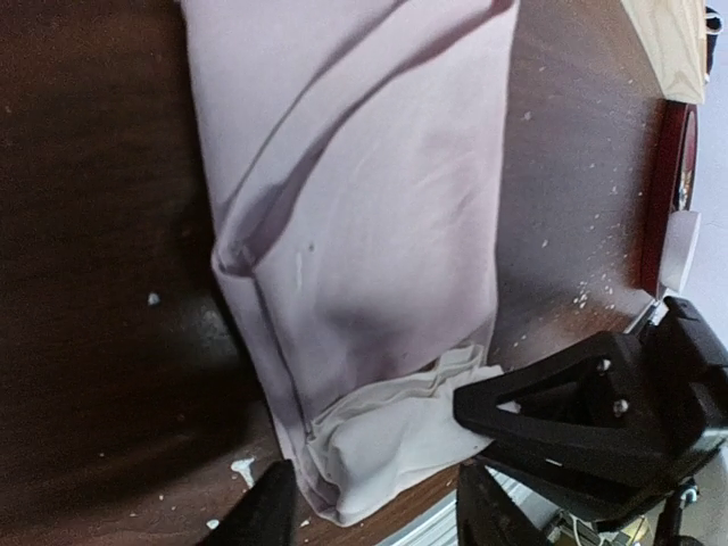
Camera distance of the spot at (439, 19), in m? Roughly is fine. roughly 0.09 meters
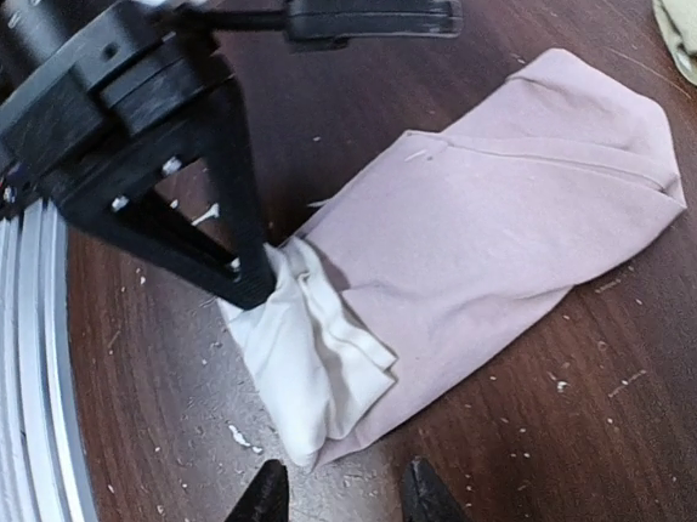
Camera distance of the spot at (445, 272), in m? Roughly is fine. roughly 0.15 meters
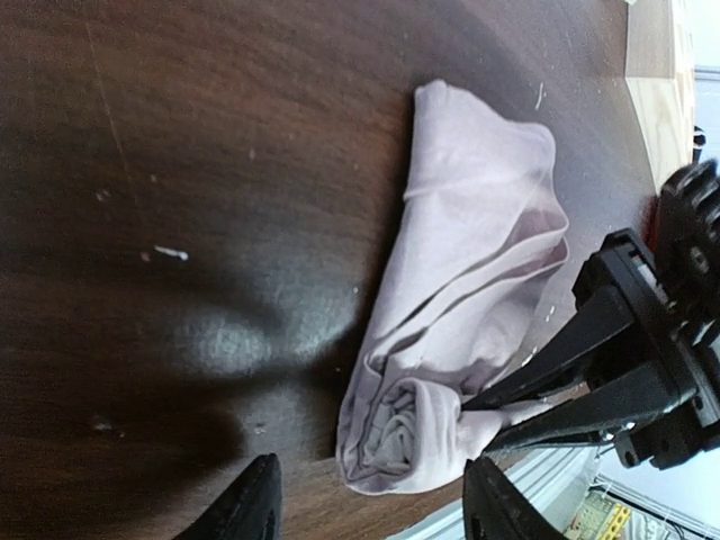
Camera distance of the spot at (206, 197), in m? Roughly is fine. roughly 0.08 meters
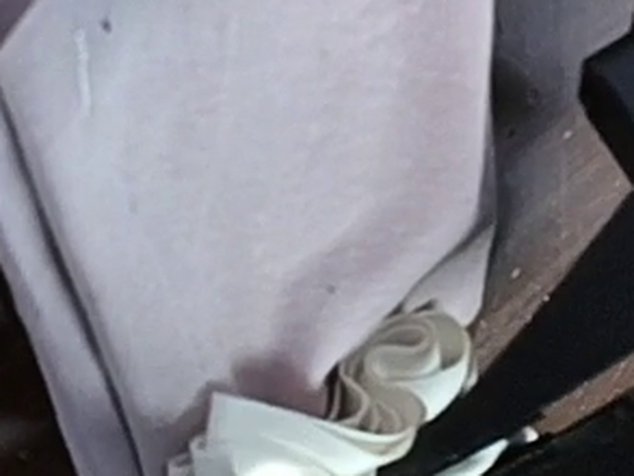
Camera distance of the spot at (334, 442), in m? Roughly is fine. roughly 0.11 meters
